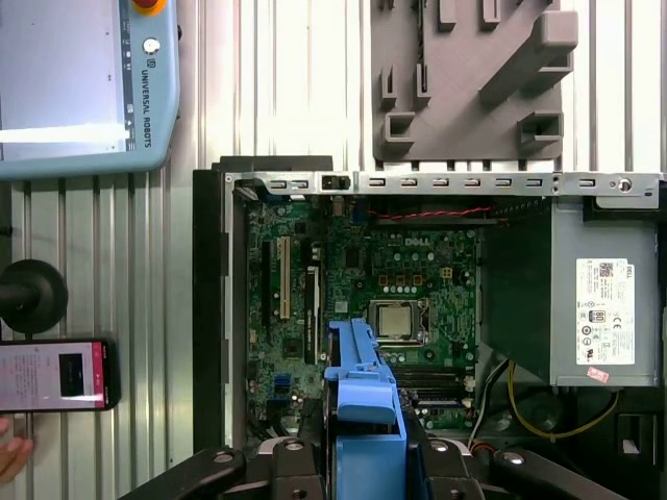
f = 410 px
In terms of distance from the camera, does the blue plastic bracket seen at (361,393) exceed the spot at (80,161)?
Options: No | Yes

No

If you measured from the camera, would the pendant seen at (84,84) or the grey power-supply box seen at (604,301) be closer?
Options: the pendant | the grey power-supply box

the grey power-supply box

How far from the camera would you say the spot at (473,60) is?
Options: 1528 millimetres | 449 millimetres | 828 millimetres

449 millimetres

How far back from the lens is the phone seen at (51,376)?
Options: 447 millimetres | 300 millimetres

447 millimetres

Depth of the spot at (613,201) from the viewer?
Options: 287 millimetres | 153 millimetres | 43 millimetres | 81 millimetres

287 millimetres

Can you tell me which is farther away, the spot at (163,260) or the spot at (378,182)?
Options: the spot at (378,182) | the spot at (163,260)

the spot at (163,260)

